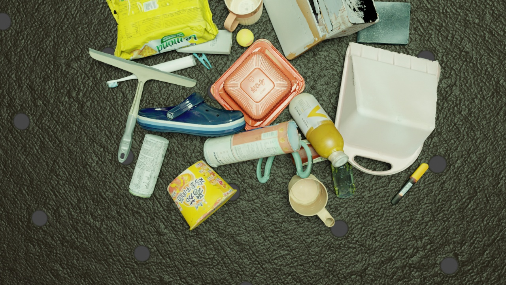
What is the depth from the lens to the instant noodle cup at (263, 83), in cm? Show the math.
Edges: (280, 53), (225, 109)
Real size parallel to the image plane ≈ 18.1 cm
Size in the image = √((280 − 225)² + (109 − 53)²) = 78 px
Focal length ≈ 360 px
Depth = focal length × real size / size in the image = 360 × 18.1 / 78 = 83.5 cm
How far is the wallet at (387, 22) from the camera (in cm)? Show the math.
Edges: (357, 32), (409, 31)
Real size parallel to the image plane ≈ 11.9 cm
Size in the image = √((409 − 357)² + (32 − 31)²) = 52 px
Depth = focal length × real size / size in the image = 360 × 11.9 / 52 = 82.4 cm
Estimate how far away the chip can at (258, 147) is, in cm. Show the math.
Edges: (203, 155), (299, 135)
Real size parallel to the image plane ≈ 21.8 cm
Size in the image = √((299 − 203)² + (155 − 135)²) = 98 px
Depth = focal length × real size / size in the image = 360 × 21.8 / 98 = 80.1 cm
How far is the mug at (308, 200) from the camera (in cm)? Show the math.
Edges: (293, 176), (332, 226)
Real size parallel to the image plane ≈ 14.6 cm
Size in the image = √((332 − 293)² + (226 − 176)²) = 63 px
Depth = focal length × real size / size in the image = 360 × 14.6 / 63 = 83.4 cm
